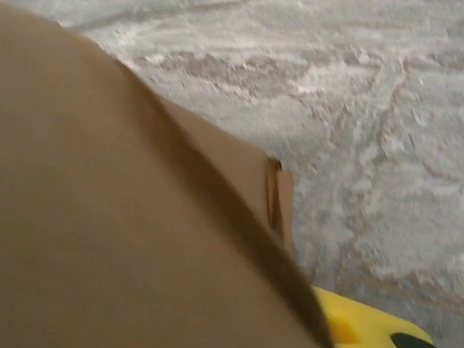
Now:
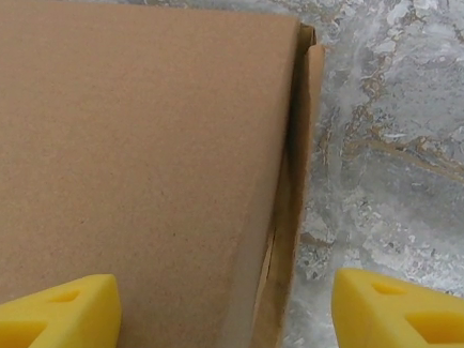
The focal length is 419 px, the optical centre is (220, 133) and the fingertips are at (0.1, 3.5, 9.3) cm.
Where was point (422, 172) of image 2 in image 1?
[425, 310]
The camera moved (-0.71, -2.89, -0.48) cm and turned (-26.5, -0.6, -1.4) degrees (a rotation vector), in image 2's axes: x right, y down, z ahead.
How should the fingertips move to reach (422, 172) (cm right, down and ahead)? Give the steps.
Match in image 1: (425, 310)
Lens distortion: small
Corrected for the turn = (425, 310) rotated by (26.5, 0.6, 1.4) degrees = (412, 112)
Disparity in y = 112 - 172 = -60 px
Pixels from centre = 112 - 133 = -21 px
Depth = (focal length * move down - pixels from centre * move ahead) / disparity = (419 * (-2.89) - (-21) * (-0.48)) / (-60) = (-1210.91 - 10.08) / (-60) = -1220.99 / (-60) = 20.3 cm
Right of the camera = (x - centre x) * depth / focal length = (422 - 220) * 20.3 / 419 = 9.8 cm
Down from the camera = (y - centre y) * depth / focal length = (172 - 133) * 20.3 / 419 = 1.9 cm
From the fingertips = (right, down, depth) - fingertips = (9.8, 1.9, 20.3) - (0.1, 3.5, 9.3) = (9.7, -1.6, 11.0) cm
Between the fingers? no
